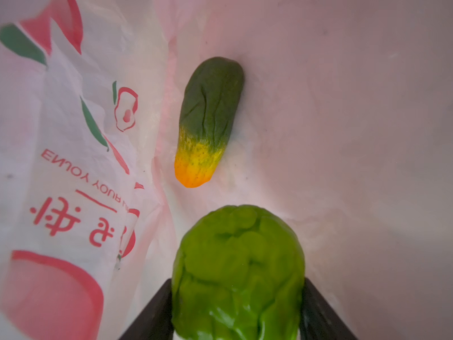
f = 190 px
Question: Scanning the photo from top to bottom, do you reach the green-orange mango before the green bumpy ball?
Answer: yes

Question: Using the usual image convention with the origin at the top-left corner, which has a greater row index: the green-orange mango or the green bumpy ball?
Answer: the green bumpy ball

